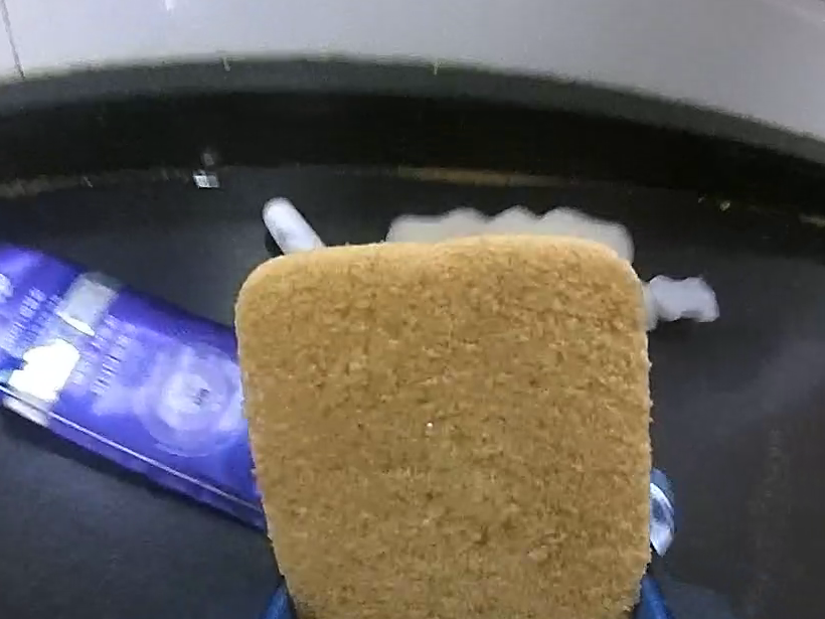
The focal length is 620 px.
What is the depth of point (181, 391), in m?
0.156
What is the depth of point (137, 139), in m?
0.186
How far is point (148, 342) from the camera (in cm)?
15.9
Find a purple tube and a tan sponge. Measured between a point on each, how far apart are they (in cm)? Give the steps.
Purple tube: at (86, 371), depth ≈ 14.8 cm
Tan sponge: at (448, 492), depth ≈ 9.2 cm
Gap across the image ≈ 10.3 cm
Depth gap = 14.8 − 9.2 = 5.6 cm
Distance = √(gap across the image² + depth gap²) = √(10.3² + 5.6²) = 11.7 cm
